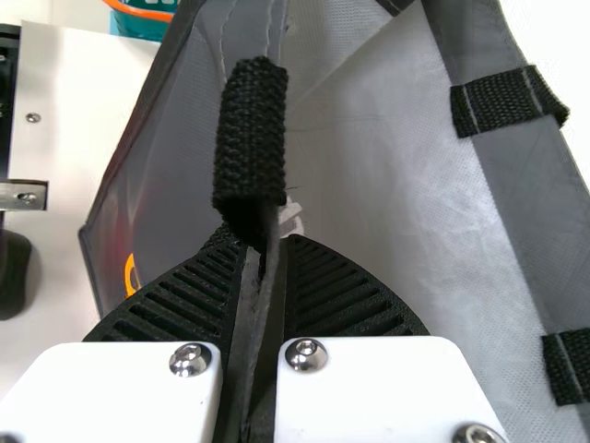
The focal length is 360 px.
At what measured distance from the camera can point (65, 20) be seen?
628 millimetres

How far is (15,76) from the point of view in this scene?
44.6cm

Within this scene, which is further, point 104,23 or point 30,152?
point 104,23

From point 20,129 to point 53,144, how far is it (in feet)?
0.126

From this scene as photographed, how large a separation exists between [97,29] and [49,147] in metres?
0.336

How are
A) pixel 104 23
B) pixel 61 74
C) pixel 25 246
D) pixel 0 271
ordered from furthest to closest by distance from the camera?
pixel 104 23 > pixel 61 74 > pixel 25 246 > pixel 0 271

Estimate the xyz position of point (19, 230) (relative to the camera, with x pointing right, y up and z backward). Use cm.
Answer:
(-30.5, -1.0, -39.6)

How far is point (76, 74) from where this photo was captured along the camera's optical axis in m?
0.472

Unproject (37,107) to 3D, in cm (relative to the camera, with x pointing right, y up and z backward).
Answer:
(-31.9, 14.0, -44.2)

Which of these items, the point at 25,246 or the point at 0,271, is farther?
the point at 25,246

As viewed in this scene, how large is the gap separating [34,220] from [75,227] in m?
0.041

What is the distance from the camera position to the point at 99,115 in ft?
1.535

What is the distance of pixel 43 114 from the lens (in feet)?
1.452

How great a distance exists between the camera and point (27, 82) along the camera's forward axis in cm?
44.6

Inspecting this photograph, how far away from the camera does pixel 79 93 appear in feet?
1.532

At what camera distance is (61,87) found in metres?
0.460

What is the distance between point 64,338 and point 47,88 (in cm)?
30.9
